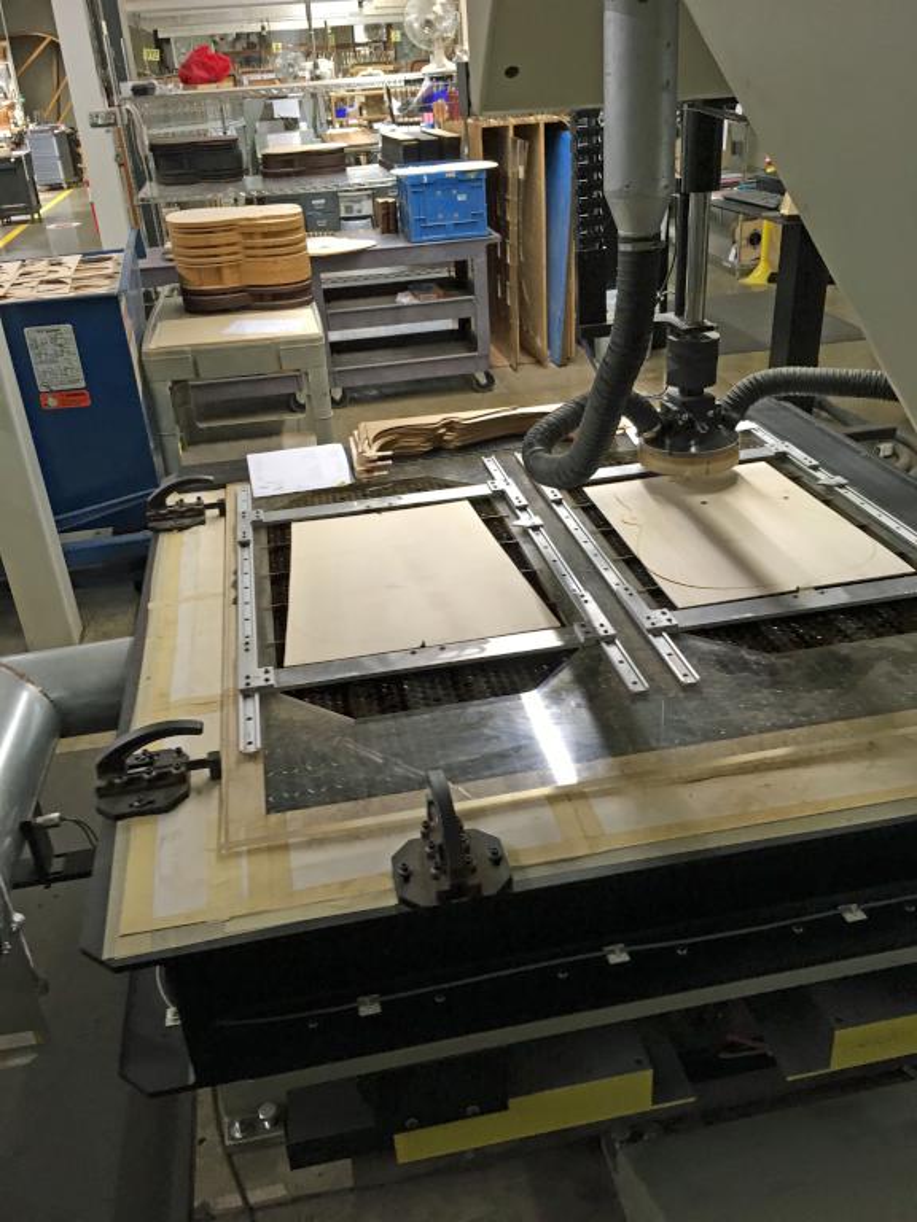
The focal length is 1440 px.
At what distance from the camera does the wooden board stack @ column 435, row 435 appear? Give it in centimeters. It's 303.9 centimeters away.
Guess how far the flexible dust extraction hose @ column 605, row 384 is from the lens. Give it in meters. The camera is 2.130 meters from the flexible dust extraction hose @ column 605, row 384.
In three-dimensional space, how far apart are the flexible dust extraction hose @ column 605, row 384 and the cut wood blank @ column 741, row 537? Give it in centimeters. Estimated: 55.9 centimeters.
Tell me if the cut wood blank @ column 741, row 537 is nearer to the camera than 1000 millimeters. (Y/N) N
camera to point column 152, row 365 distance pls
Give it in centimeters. Roughly 380.2 centimeters.
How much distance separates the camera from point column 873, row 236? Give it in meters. Roughly 1.467 meters from the viewpoint.
